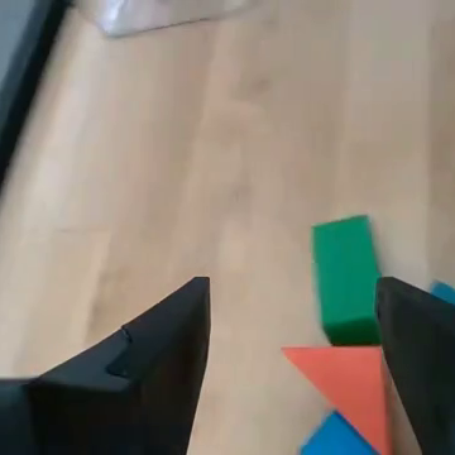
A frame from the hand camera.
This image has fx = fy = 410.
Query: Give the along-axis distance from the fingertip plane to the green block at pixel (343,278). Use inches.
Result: 2.9 inches
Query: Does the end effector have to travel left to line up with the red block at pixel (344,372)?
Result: No
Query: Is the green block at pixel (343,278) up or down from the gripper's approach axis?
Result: Down
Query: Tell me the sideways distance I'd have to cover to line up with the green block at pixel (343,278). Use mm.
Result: Right by 30 millimetres
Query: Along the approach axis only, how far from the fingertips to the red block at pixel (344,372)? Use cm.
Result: 3.7 centimetres
